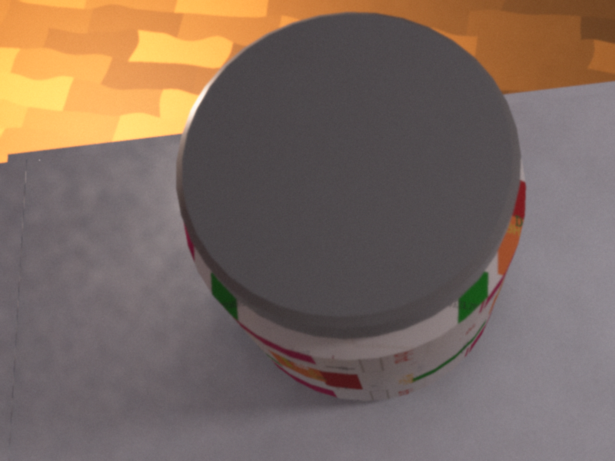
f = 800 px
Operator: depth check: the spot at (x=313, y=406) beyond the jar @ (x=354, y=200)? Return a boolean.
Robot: true
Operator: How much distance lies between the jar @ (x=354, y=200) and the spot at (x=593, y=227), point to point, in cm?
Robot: 12.2 cm
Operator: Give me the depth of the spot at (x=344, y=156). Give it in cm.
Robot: 17.8 cm
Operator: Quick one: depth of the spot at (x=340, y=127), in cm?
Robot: 18.1 cm
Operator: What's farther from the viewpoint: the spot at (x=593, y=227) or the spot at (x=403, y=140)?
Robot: the spot at (x=593, y=227)
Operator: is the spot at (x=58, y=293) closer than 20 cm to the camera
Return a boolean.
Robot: false
